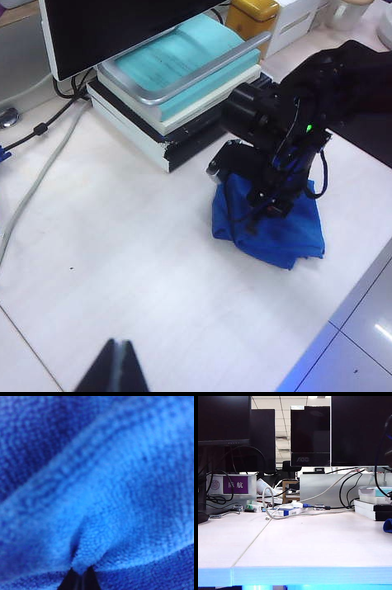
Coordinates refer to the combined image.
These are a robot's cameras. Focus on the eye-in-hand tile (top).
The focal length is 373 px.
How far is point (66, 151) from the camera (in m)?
0.656
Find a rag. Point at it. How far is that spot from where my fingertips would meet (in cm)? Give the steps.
Where the fingertips would meet: at (118, 345), depth ≈ 9.5 cm
Rag: at (280, 231), depth ≈ 55.1 cm
Ahead = object depth - fingertip depth = 55.1 - 9.5 = 45.6 cm
Right of the fingertips ≈ 19.2 cm
Down from the fingertips ≈ 1.6 cm
Distance = sqrt(ahead^2 + right^2 + down^2) = sqrt(45.6^2 + 19.2^2 + 1.6^2) = 49.5 cm
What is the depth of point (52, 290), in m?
0.510
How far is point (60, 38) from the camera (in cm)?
44.0
